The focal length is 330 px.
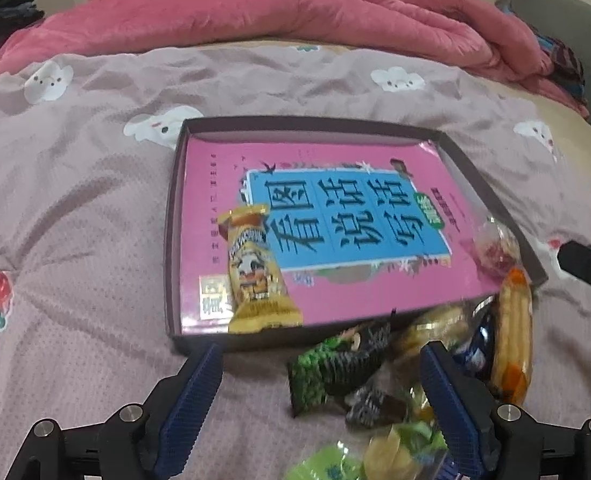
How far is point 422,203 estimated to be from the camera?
12.18 inches

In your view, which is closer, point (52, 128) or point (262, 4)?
point (52, 128)

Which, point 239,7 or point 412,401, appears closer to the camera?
point 412,401

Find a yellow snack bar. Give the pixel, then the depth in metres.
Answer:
[255,277], 0.191 metres

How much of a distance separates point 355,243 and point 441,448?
16.6 cm

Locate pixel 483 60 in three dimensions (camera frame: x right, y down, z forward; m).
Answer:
(0.539, -0.547, 0.765)

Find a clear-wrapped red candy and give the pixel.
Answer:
(495, 248)

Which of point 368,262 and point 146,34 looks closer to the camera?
point 368,262

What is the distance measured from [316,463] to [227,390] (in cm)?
6.5

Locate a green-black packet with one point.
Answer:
(331, 369)

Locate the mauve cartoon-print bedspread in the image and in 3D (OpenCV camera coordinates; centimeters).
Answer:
(62, 213), at (-20.2, -2.6, 23.4)

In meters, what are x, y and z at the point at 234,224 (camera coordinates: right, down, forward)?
(-0.042, -0.011, 0.228)

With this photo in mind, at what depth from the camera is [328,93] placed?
16.44 inches

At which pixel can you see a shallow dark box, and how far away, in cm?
(172, 234), 21.8 cm

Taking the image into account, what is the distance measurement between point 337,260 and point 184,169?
0.520 ft

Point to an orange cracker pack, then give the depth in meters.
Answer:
[511,337], 0.157 meters

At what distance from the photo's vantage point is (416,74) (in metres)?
0.499

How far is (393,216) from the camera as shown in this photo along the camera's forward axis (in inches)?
11.40

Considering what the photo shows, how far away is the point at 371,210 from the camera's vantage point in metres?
0.289

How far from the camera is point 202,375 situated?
0.094m

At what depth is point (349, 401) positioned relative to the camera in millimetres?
173

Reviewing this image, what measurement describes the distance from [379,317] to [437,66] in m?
0.536

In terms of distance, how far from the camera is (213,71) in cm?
41.8
